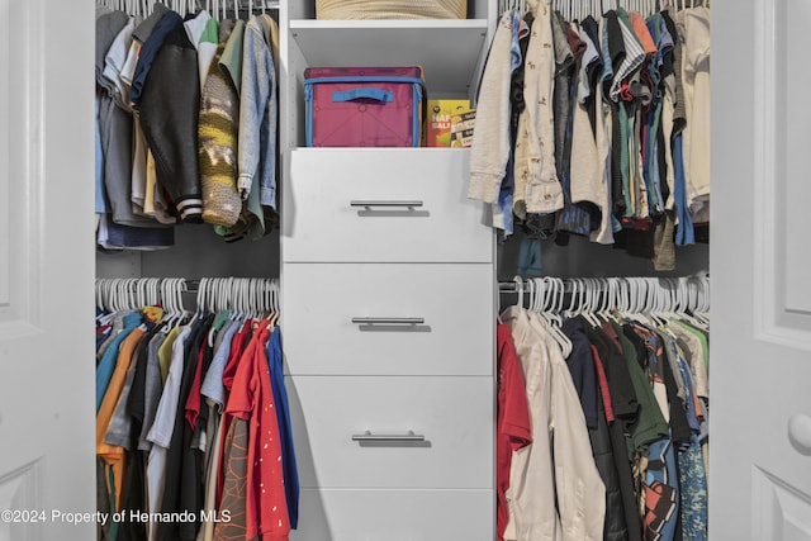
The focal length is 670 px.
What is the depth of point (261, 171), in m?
1.861
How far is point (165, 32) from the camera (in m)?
1.796
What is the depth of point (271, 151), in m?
1.857
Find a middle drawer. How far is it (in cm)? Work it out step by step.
Location: (388, 319)
Endpoints: (284, 317), (492, 319)
Apparent size = √((492 - 284)² + (319 - 317)²) = 208 px
Actual size ≈ 59.1 cm
Depth = focal length · actual size / apparent size = 670 · 59.1 / 208 = 190.4 cm
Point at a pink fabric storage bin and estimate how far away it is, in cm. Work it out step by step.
Location: (364, 107)
Endpoints: (307, 107), (423, 107)
Apparent size = 423 - 307 = 116 px
Actual size ≈ 34.0 cm
Depth = focal length · actual size / apparent size = 670 · 34.0 / 116 = 196.4 cm
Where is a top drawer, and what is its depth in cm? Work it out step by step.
Location: (383, 207)
Endpoints: (284, 202), (482, 212)
Apparent size = √((482 - 284)² + (212 - 202)²) = 198 px
Actual size ≈ 56.2 cm
Depth = focal length · actual size / apparent size = 670 · 56.2 / 198 = 190.2 cm
